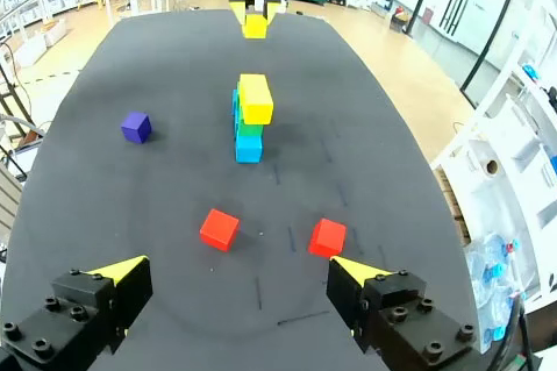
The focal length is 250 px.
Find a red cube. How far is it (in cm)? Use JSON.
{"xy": [219, 229], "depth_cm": 23.7}
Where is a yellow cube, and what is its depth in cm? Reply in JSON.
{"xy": [257, 106], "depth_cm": 25.7}
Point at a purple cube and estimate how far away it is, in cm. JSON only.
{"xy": [136, 127], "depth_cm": 30.1}
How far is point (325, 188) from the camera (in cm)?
31.1
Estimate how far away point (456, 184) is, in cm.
115.0
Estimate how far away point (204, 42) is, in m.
0.505
